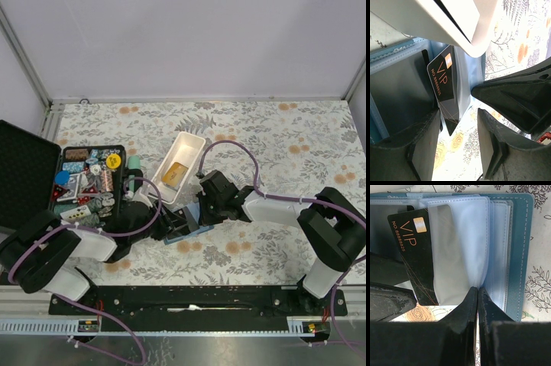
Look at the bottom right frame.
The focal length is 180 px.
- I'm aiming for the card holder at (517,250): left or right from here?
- Right, that's it.
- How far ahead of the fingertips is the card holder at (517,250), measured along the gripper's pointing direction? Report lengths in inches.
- 0.5 inches or so.
